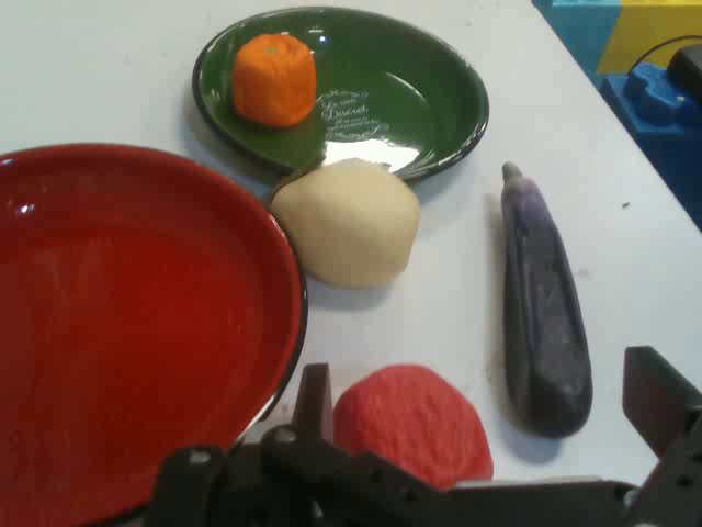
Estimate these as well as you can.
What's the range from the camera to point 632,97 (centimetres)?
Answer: 104.1 centimetres from the camera.
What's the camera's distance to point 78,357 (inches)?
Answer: About 13.8 inches from the camera.
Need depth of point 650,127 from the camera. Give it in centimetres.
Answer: Roughly 101.3 centimetres from the viewpoint.
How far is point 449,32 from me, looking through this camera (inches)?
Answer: Estimated at 25.1 inches.
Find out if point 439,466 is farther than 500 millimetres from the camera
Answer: no
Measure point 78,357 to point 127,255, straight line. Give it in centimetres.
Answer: My estimate is 7.3 centimetres.
